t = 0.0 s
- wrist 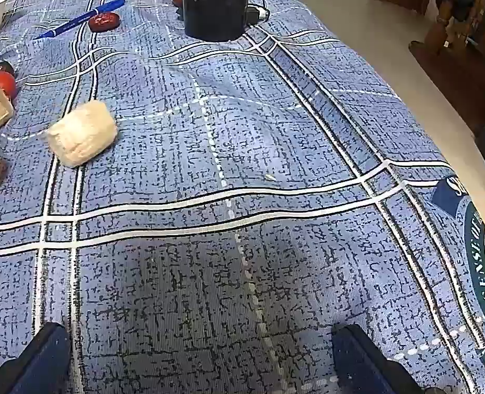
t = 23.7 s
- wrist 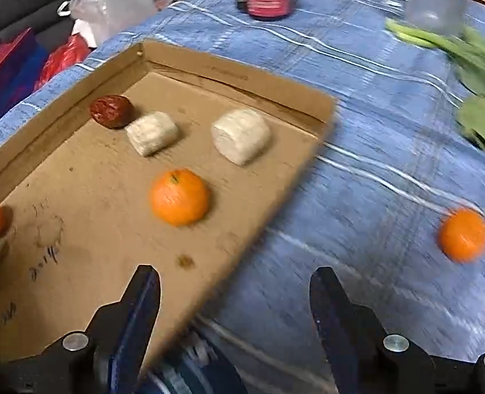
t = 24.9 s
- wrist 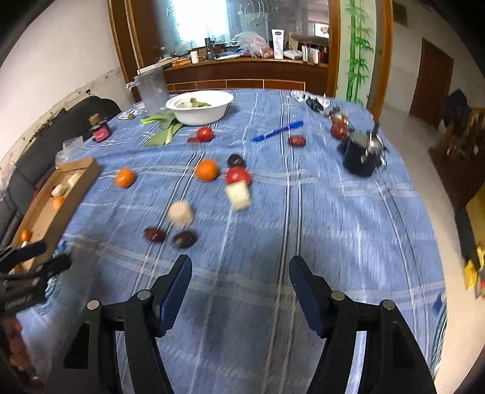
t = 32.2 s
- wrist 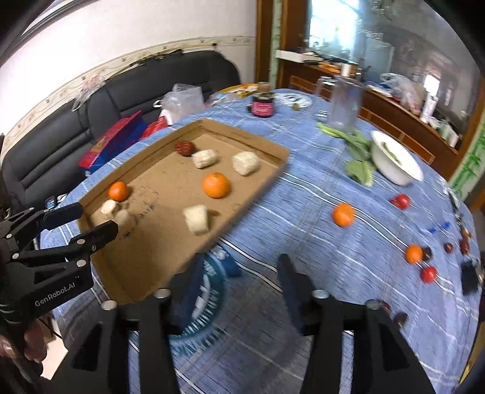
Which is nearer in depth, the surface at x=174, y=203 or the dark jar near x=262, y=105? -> The surface at x=174, y=203.
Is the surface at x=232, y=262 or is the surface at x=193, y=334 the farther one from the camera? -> The surface at x=232, y=262.
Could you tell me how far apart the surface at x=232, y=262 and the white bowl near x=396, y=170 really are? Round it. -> 13in.
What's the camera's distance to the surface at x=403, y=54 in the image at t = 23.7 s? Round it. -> 13in.
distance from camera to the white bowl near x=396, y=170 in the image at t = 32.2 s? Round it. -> 10in.
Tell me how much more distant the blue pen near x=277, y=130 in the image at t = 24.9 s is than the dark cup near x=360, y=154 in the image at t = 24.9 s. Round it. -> 4in.
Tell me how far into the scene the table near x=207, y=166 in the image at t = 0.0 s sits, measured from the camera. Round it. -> 6in.
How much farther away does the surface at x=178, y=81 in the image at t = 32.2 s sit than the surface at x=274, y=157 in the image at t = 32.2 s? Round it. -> 24in.
